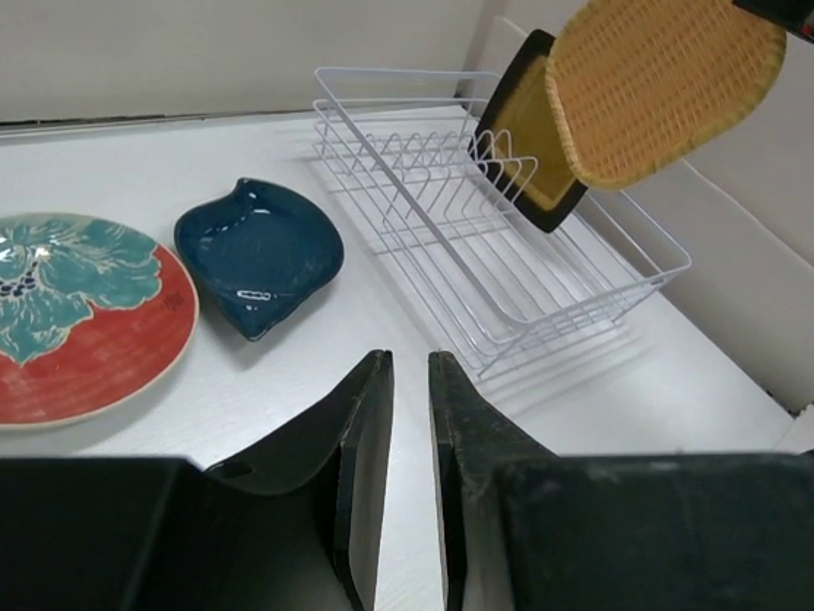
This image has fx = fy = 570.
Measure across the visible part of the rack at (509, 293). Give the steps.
True size ≈ 52.9 cm
Edges: (323, 68), (599, 334)
Size in pixels = √((599 − 323)² + (334 − 68)²) = 383 px
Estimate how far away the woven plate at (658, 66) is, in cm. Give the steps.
True size ≈ 17.2 cm
Edges: (554, 116), (736, 8)
Size in pixels = √((736 − 554)² + (116 − 8)²) = 212 px
Depth = focal length × true size ÷ size in pixels = 570 × 17.2 ÷ 212 = 46.2 cm
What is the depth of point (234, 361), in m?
0.49
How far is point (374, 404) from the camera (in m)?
0.11
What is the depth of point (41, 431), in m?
0.40
